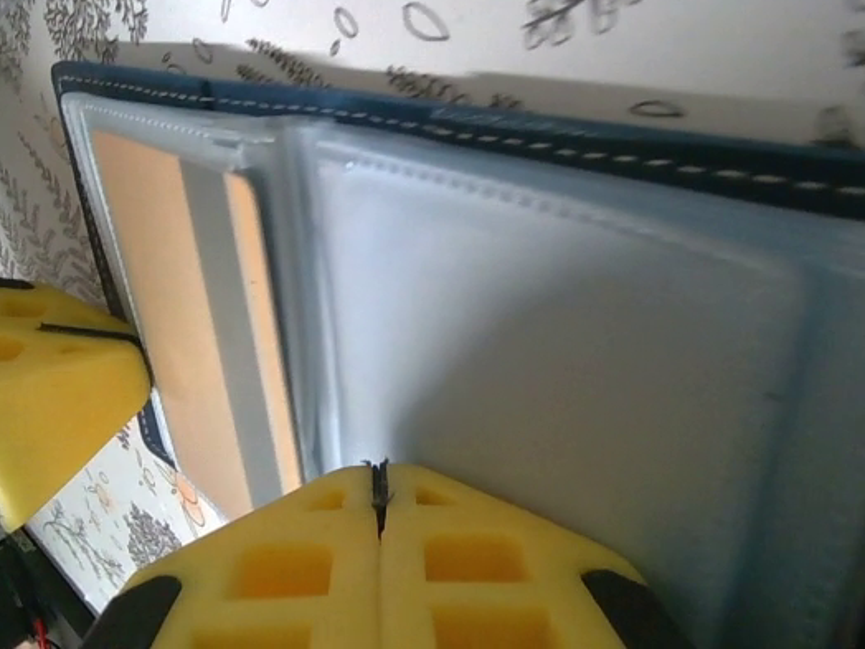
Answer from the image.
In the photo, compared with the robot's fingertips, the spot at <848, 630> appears lower.
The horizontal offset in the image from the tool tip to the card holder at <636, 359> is 0.025 m right.
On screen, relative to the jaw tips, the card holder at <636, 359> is higher.
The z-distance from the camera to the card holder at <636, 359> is 0.063 m.
